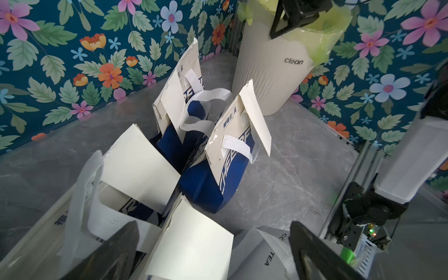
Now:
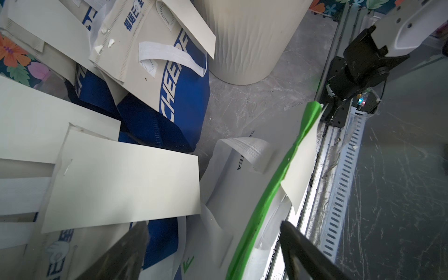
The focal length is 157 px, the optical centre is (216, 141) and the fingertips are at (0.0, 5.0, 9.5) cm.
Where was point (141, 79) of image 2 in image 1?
[217, 160]
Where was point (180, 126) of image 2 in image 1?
[224, 197]
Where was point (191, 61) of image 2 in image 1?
[249, 152]
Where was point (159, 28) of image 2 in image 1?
[236, 125]
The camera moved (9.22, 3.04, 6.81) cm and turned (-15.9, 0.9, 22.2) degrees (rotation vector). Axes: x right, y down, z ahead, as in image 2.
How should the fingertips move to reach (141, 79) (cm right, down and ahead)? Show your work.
Same point in image 1: (217, 160)
Lens distortion: small
Corrected for the turn = (217, 160) rotated by (15.9, -0.9, -22.2) degrees = (213, 116)
Parallax in x = 213 - 141 = 72 px
Pixels from centre = 213 - 216 = -3 px
Depth = (focal length · move right - pixels from centre · move ahead) / parallax = (157 · 9.22 - (-3) · 6.81) / 72 = (1447.54 - (-20.43)) / 72 = 1467.97 / 72 = 20.4 cm
Right of the camera ≈ -9.8 cm
Down from the camera ≈ -7.5 cm
Offset = (right, down, depth) - fingertips = (-9.8, -7.5, 20.4) - (0.0, 5.0, 9.5) = (-9.8, -12.5, 10.9) cm
Between the fingers? no
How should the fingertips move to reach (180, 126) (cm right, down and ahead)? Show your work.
Same point in image 1: (224, 197)
Lens distortion: small
Corrected for the turn = (224, 197) rotated by (15.9, -0.9, -22.2) degrees = (233, 146)
Parallax in x = 233 - 180 = 53 px
Pixels from centre = 233 - 216 = 17 px
Depth = (focal length · move right - pixels from centre · move ahead) / parallax = (157 · 9.22 - 17 · 6.81) / 53 = (1447.54 - 115.77) / 53 = 1331.77 / 53 = 25.1 cm
Right of the camera ≈ -5.7 cm
Down from the camera ≈ -2.2 cm
Offset = (right, down, depth) - fingertips = (-5.7, -2.2, 25.1) - (0.0, 5.0, 9.5) = (-5.7, -7.2, 15.6) cm
Between the fingers? no
